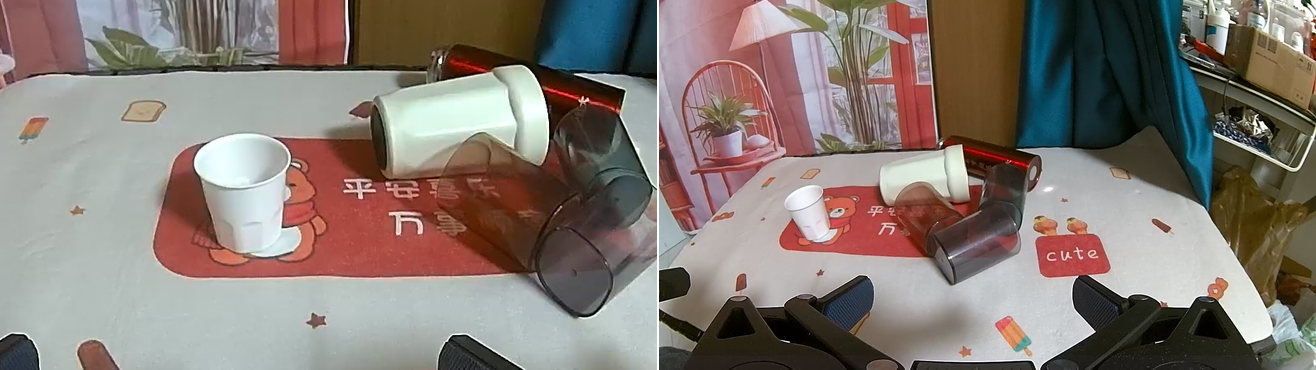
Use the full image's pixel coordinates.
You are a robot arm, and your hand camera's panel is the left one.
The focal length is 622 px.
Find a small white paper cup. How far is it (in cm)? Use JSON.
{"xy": [243, 191], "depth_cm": 39.7}
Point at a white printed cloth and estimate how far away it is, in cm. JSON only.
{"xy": [101, 299], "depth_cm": 40.8}
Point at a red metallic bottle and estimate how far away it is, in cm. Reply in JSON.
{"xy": [575, 90], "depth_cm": 50.1}
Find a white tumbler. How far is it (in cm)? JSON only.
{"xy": [462, 121], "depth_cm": 45.1}
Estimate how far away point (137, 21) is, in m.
0.835
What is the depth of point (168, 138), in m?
0.571
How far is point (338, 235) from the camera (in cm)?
44.9
